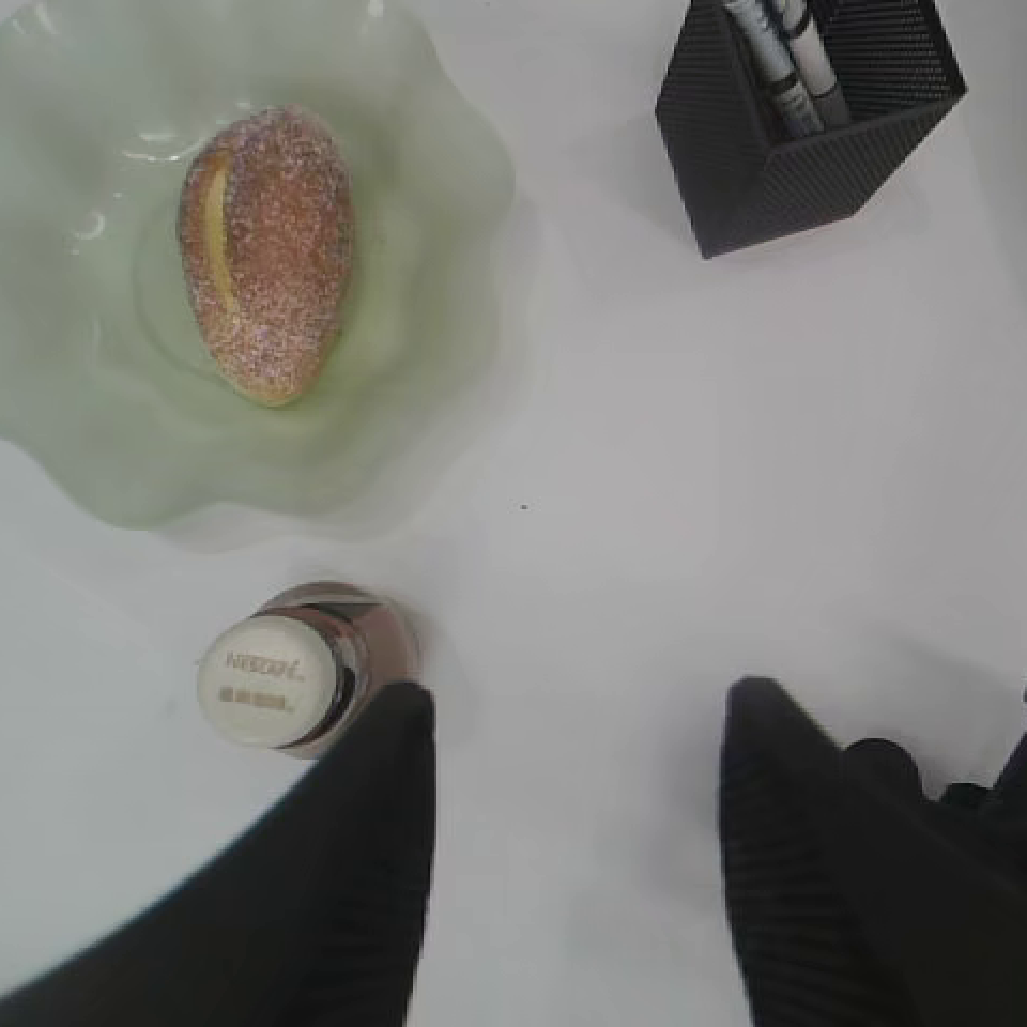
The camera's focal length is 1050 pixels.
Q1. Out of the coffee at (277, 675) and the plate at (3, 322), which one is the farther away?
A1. the plate

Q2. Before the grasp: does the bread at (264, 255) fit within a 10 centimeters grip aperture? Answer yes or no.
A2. yes

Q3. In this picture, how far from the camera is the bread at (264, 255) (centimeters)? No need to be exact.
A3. approx. 38 centimeters

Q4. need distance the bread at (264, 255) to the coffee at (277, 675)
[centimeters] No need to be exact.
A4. approx. 18 centimeters

